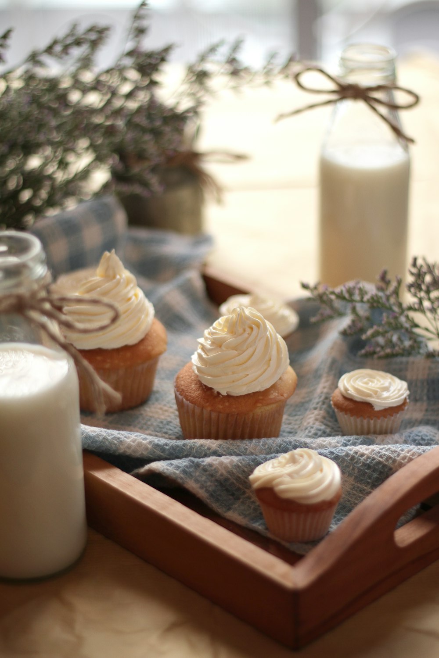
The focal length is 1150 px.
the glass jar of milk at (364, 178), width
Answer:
6.0 centimeters
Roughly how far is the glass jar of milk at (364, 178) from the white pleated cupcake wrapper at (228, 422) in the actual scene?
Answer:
23.0 centimeters
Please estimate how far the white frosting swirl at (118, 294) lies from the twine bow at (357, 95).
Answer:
22.3 centimeters
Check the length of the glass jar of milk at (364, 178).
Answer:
16.1 centimeters
